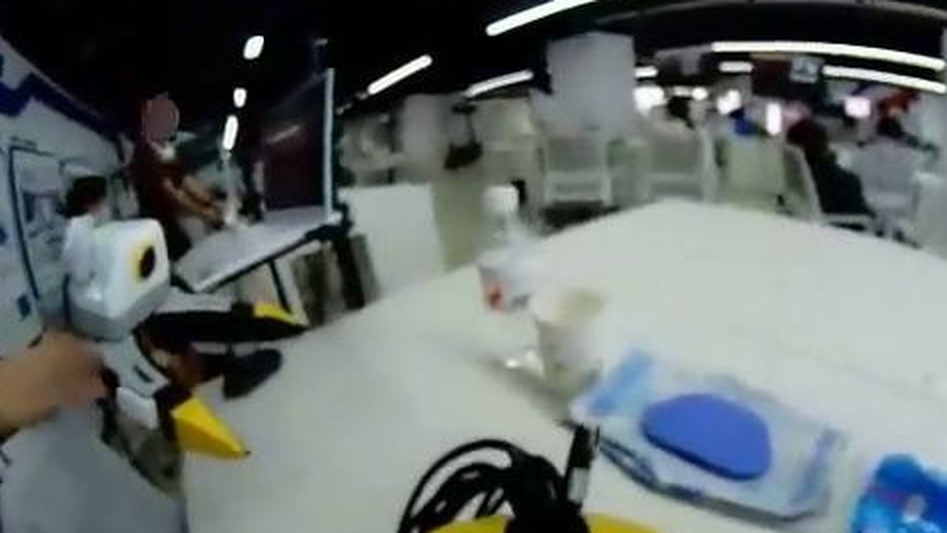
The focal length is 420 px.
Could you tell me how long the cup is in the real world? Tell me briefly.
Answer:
Somewhere around 97 mm.
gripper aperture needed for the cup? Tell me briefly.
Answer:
Just about 55 mm.
